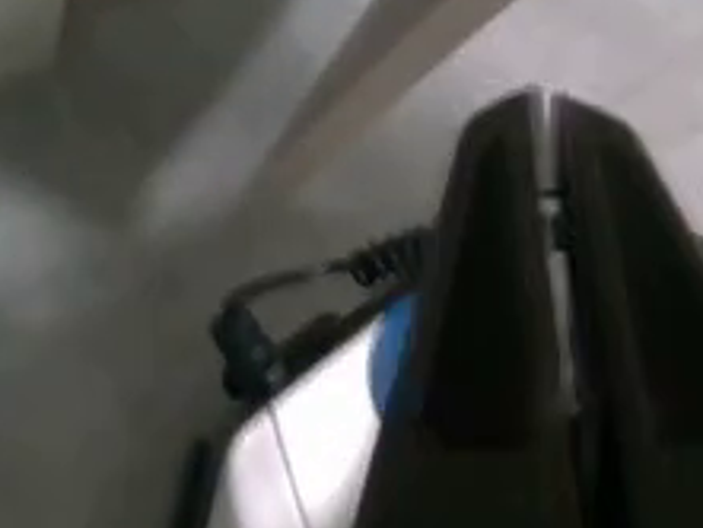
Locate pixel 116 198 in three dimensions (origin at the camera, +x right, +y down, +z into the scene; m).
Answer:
(-0.156, -0.046, 0.723)

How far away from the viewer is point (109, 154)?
724 mm

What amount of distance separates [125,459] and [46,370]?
77mm

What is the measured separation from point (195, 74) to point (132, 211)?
0.108 m

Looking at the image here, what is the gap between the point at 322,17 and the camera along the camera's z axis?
78.4cm

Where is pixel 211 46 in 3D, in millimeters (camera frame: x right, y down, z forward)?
(-98, -158, 751)

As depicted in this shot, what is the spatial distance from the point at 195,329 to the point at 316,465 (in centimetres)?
29.7

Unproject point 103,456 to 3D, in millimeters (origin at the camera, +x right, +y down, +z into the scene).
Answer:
(-156, 122, 700)

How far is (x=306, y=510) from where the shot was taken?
1.468 ft

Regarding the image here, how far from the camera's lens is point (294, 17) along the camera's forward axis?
30.51 inches

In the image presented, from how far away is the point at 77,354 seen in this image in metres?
0.705

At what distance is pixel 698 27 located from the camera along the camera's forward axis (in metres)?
0.904

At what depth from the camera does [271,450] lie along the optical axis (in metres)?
0.452

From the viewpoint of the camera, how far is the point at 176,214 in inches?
28.99

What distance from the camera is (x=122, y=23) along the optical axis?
0.734m
